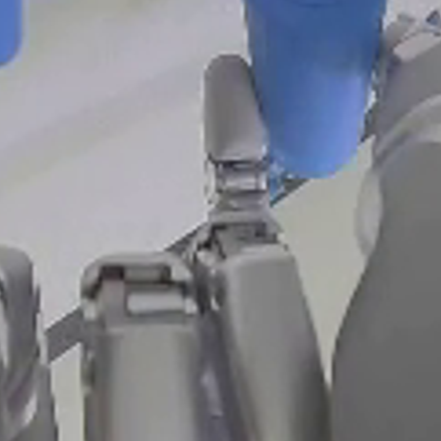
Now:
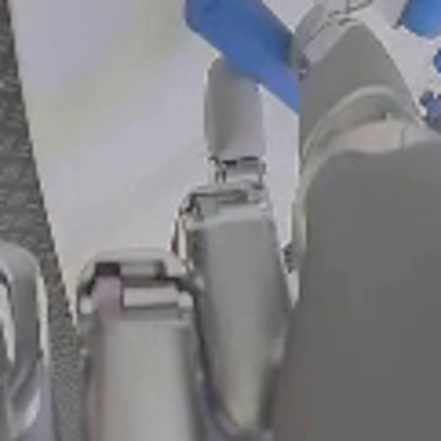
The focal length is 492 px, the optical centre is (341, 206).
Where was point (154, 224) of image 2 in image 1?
[54, 182]
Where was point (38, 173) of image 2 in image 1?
out of view
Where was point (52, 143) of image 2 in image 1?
out of view
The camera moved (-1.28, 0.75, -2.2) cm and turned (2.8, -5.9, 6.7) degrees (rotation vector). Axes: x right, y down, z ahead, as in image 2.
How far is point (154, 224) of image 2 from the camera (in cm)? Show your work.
In image 1: (54, 182)
Lens distortion: too large to triangulate
Depth by eye ≈ 21.5 cm
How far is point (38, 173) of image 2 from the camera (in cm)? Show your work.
In image 1: out of view, so can't triangulate
Depth by eye ≈ 13.2 cm
